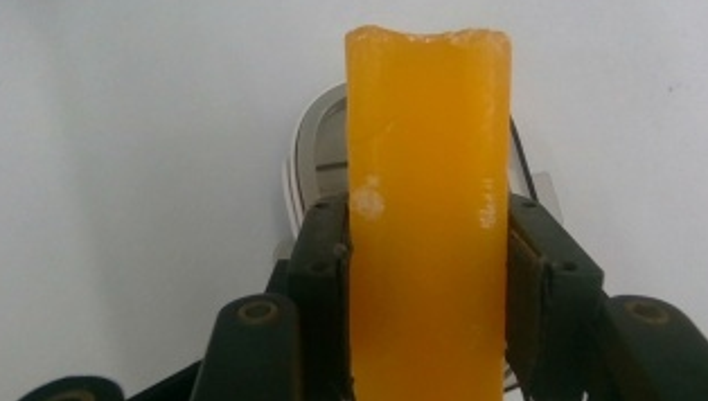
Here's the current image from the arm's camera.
The camera is separated from the point at (213, 206) by 22.3 cm.
The point at (467, 14) and the point at (186, 192) are 15.9 cm apart.
The point at (210, 3) appears at a camera distance of 23.6 cm.
The point at (454, 131) sits 8.2 cm from the camera.
The point at (467, 14) is at a depth of 23.9 cm.
The estimated distance from the point at (213, 206) to the point at (131, 21) is 9.6 cm.
